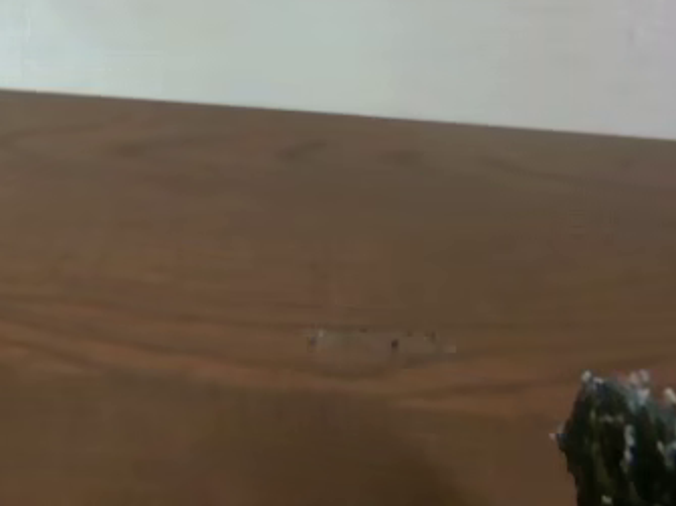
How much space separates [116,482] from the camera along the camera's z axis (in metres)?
0.270

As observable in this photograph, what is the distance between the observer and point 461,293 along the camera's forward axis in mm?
413

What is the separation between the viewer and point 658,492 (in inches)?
3.42

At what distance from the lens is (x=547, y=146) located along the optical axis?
0.606 m

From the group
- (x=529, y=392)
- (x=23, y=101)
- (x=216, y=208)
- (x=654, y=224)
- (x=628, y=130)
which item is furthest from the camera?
(x=628, y=130)

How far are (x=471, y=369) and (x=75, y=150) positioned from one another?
34.0 cm

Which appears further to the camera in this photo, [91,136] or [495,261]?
[91,136]

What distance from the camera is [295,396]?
32.5 centimetres

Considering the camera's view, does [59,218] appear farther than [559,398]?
Yes

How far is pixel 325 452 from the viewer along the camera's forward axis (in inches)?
11.88

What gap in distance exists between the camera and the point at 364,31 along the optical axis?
1.894 feet

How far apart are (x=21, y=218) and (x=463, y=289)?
0.947 feet

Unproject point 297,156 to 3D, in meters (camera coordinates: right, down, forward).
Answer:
(-0.035, -0.080, 0.535)

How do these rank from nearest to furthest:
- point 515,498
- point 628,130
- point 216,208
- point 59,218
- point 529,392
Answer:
point 515,498 < point 529,392 < point 59,218 < point 216,208 < point 628,130

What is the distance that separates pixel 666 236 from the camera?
0.500 m

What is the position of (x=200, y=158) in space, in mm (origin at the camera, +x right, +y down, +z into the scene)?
(-110, -76, 512)

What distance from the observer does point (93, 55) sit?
570 millimetres

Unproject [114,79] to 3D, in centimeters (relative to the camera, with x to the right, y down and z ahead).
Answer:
(-21.1, -16.4, 58.5)

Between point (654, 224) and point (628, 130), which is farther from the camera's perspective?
point (628, 130)

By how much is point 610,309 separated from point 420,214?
133mm

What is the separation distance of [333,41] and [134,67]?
7.30 inches

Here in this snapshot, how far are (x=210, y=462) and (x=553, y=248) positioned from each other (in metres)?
0.284

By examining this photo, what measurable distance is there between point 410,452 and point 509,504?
0.044 m
